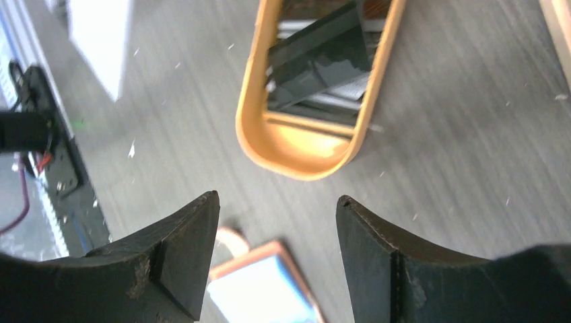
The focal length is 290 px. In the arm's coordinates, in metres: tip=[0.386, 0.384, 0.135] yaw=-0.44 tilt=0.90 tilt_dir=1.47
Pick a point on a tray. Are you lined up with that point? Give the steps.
Tray: at (306, 161)
Where the gripper would land if lowered vertically: (331, 179)
Gap right in the image ~ -0.020 m
Gap up in the image ~ 0.016 m
Image right, in the arm's axes = (cos(yaw), sin(yaw)) = (cos(-0.44), sin(-0.44)) = (0.905, -0.426)
Image up, in the arm's axes = (-sin(yaw), cos(yaw)) = (0.426, 0.905)
Move = gap right * image right + gap up * image up = -0.020 * (0.905, -0.426) + 0.016 * (0.426, 0.905) = (-0.011, 0.023) m
Target = tip + move = (0.386, 0.384) + (-0.011, 0.023) = (0.375, 0.407) m
Length of the move = sqrt((-0.011)**2 + 0.023**2) = 0.025 m
Lined up (within 0.02 m)? 0.025 >= 0.02, so no
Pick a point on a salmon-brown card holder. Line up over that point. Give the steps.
Salmon-brown card holder: at (262, 289)
Where the gripper would land if lowered vertically: (331, 179)
Gap right in the image ~ -0.070 m
Gap up in the image ~ -0.114 m
Image right, in the arm's axes = (cos(yaw), sin(yaw)) = (cos(-0.44), sin(-0.44)) = (0.905, -0.426)
Image up, in the arm's axes = (-sin(yaw), cos(yaw)) = (0.426, 0.905)
Move = gap right * image right + gap up * image up = -0.070 * (0.905, -0.426) + (-0.114) * (0.426, 0.905) = (-0.112, -0.073) m
Target = tip + move = (0.386, 0.384) + (-0.112, -0.073) = (0.274, 0.311) m
Length of the move = sqrt((-0.112)**2 + (-0.073)**2) = 0.134 m
Lined up before moving (within 0.02 m)? 0.134 >= 0.02, so no
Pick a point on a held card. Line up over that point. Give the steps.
Held card: at (97, 40)
Where the gripper would land if lowered vertically: (331, 179)
Gap right in the image ~ -0.310 m
Gap up in the image ~ 0.171 m
Image right, in the arm's axes = (cos(yaw), sin(yaw)) = (cos(-0.44), sin(-0.44)) = (0.905, -0.426)
Image up, in the arm's axes = (-sin(yaw), cos(yaw)) = (0.426, 0.905)
Move = gap right * image right + gap up * image up = -0.310 * (0.905, -0.426) + 0.171 * (0.426, 0.905) = (-0.208, 0.287) m
Target = tip + move = (0.386, 0.384) + (-0.208, 0.287) = (0.178, 0.671) m
Length of the move = sqrt((-0.208)**2 + 0.287**2) = 0.354 m
Lined up before moving (within 0.02 m)? 0.354 >= 0.02, so no
